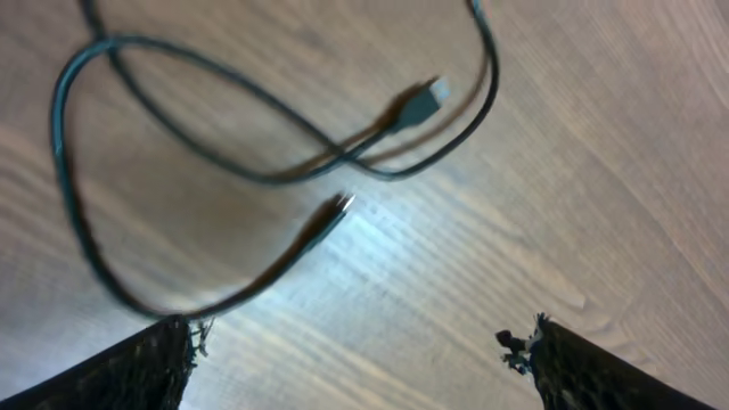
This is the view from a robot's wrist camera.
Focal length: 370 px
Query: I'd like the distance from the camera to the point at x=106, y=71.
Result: Around 15.7 centimetres.
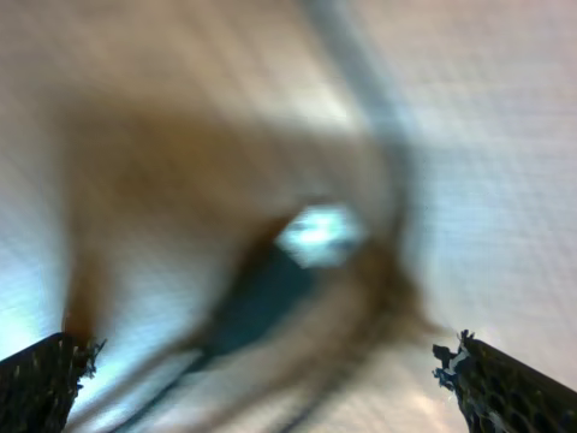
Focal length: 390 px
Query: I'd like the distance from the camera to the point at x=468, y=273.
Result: Around 10.9 centimetres.
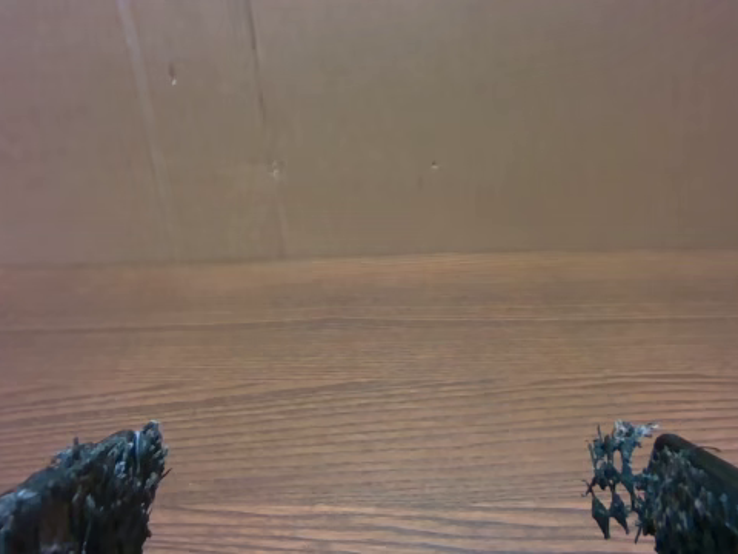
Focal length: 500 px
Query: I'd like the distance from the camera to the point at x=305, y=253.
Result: Around 64.5 centimetres.
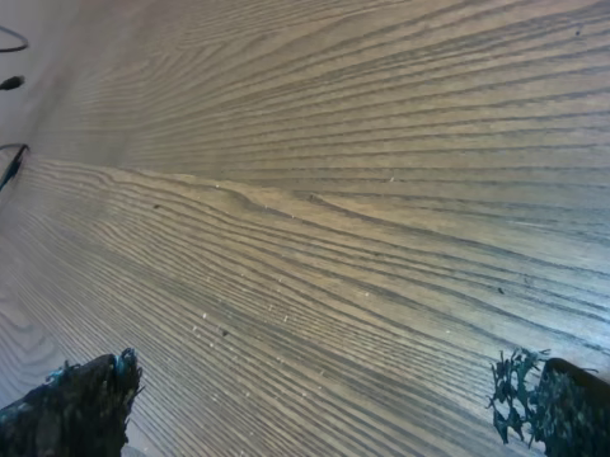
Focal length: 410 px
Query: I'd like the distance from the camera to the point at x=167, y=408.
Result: Around 24.7 centimetres.
